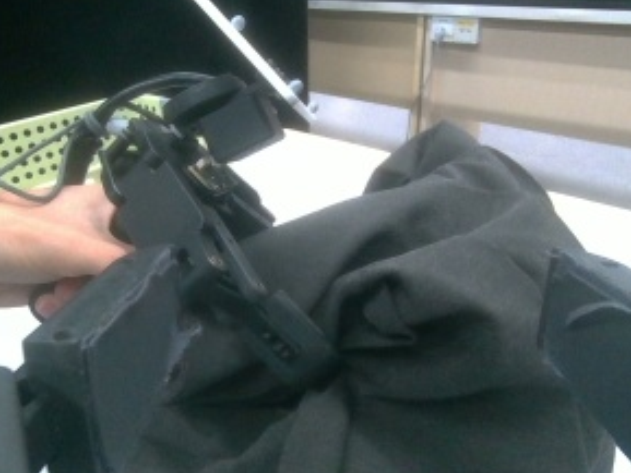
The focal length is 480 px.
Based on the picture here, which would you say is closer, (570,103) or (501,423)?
(501,423)

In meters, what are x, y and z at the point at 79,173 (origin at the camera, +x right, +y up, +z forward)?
(-0.118, 0.032, 0.238)

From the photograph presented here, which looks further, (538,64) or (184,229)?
(538,64)

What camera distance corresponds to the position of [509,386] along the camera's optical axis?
0.178m

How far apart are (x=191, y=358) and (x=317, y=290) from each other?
0.197ft

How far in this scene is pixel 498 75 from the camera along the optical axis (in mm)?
1545

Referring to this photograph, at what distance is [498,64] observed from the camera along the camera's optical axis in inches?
60.01

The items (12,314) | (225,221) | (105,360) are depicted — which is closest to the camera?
(105,360)

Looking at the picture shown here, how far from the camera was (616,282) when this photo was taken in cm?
8.0

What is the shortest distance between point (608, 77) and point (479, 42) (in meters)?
0.393

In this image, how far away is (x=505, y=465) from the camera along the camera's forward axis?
0.179 m

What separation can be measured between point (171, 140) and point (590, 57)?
151.0cm

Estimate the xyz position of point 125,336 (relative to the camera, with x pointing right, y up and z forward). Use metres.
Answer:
(-0.029, -0.015, 0.072)

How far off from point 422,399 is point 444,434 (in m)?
0.017

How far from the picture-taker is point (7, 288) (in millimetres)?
219

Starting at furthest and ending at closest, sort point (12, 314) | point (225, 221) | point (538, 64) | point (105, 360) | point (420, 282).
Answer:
point (538, 64)
point (12, 314)
point (225, 221)
point (420, 282)
point (105, 360)

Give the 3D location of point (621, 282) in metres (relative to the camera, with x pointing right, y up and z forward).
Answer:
(0.052, -0.008, 0.080)

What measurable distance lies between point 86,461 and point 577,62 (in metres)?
1.635

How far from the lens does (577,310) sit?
85 mm

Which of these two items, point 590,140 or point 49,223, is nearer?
point 49,223

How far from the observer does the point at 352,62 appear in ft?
6.066

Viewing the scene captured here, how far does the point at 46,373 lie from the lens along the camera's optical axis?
63mm

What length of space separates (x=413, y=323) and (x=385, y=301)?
1.4cm
